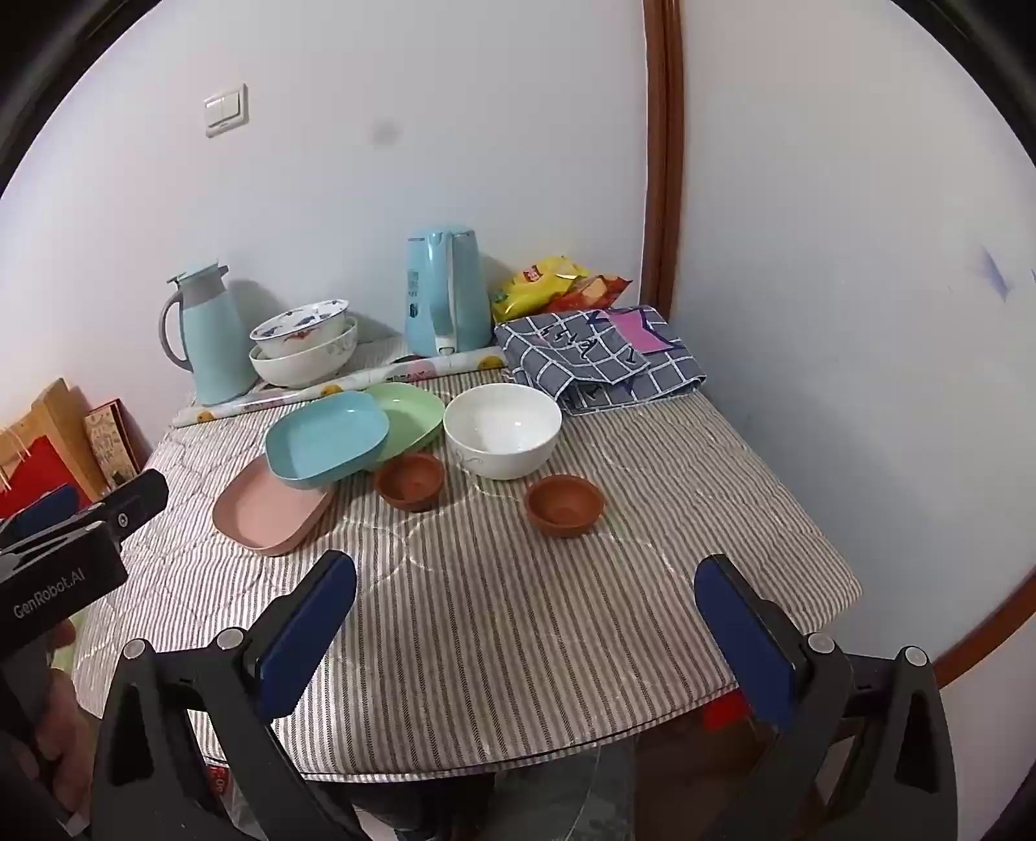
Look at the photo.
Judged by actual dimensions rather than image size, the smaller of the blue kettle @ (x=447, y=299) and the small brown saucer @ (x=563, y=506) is the small brown saucer.
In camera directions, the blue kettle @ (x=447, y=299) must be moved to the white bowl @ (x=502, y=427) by 8.0 cm to the right, 17.9 cm down and 5.9 cm back.
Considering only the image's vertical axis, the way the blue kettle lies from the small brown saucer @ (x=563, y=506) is up.
